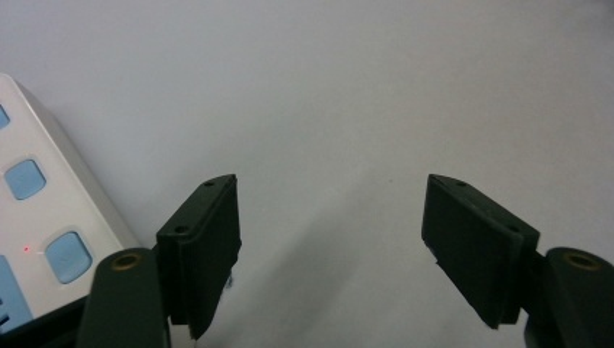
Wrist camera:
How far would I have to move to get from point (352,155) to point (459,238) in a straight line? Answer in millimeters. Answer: 90
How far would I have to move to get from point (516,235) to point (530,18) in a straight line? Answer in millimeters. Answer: 236
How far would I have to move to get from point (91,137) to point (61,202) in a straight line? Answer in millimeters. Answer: 64
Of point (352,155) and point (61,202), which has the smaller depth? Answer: point (61,202)
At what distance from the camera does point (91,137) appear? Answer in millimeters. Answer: 170
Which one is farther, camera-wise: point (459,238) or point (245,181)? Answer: point (245,181)
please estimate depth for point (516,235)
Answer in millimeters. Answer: 64
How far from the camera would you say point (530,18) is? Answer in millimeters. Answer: 225
